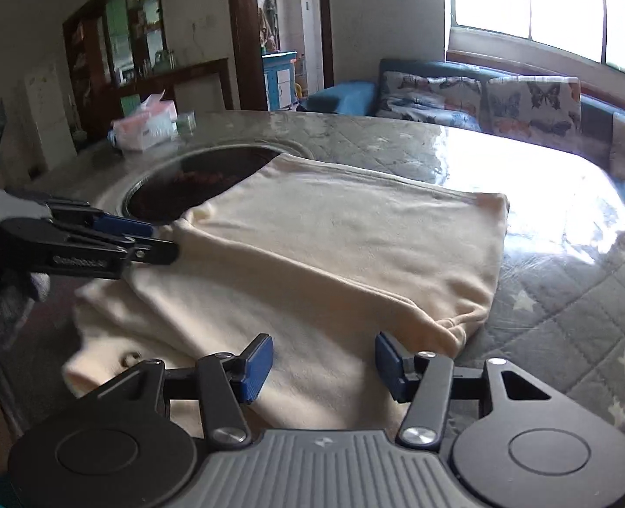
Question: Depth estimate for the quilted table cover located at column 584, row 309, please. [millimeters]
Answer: 175

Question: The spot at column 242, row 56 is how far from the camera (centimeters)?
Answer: 228.4

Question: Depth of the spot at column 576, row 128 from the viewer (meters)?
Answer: 1.280

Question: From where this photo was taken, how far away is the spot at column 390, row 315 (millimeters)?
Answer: 167

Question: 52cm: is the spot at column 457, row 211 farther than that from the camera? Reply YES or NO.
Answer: NO.

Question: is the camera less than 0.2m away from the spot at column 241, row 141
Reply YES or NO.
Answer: NO.

